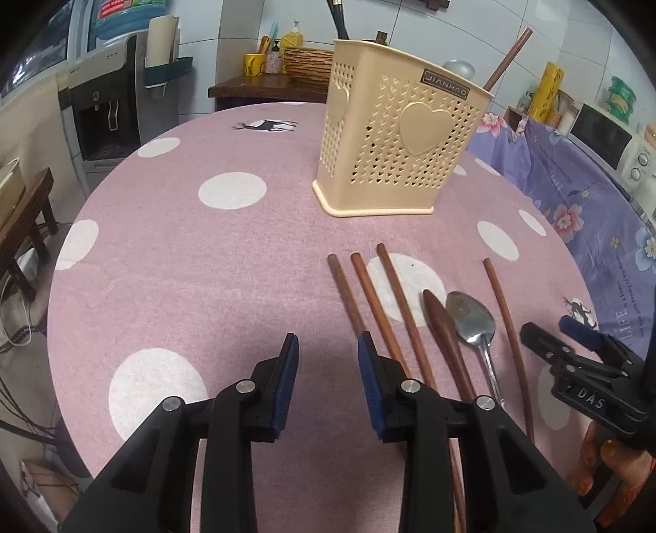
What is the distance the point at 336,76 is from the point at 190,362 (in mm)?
230

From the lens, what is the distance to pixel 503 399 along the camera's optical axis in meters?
0.14

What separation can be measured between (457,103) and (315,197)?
6.51 inches

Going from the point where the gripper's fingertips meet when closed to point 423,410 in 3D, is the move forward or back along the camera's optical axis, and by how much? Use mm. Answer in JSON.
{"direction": "back", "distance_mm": 68}

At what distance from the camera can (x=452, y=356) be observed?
5.90 inches

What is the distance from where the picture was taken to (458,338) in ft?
0.55

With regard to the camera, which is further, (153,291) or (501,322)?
(501,322)

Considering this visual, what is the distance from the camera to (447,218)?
27.0 cm

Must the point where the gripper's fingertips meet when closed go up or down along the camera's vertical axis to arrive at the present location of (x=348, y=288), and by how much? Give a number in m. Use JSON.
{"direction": "up", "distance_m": 0.025}

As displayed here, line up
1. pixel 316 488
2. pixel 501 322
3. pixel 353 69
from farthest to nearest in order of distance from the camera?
pixel 501 322, pixel 353 69, pixel 316 488

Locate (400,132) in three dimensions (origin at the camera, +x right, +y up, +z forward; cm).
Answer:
(5.7, 11.3, 17.0)

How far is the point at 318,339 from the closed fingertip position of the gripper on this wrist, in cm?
2.3

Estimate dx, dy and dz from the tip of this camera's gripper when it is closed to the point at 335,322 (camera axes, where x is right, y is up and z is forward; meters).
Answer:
(0.005, 0.004, 0.031)

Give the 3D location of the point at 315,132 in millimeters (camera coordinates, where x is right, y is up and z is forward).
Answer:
(-21, 233, 364)

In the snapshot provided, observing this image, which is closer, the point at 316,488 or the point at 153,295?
the point at 316,488

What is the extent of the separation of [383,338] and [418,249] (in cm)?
10.4

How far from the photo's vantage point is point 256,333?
0.482ft

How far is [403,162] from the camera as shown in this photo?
20.2 centimetres

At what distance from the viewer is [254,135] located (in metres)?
0.33

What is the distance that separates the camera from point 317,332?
15.5 centimetres

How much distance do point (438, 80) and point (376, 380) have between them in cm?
20.2

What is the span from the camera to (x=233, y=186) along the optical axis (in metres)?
0.23

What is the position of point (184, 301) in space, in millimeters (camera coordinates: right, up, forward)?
(-97, -18, 149)

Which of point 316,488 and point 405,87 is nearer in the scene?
point 316,488

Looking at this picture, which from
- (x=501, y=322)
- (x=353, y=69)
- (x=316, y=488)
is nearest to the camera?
(x=316, y=488)

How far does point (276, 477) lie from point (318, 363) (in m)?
0.07

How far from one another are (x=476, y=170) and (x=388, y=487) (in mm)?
536
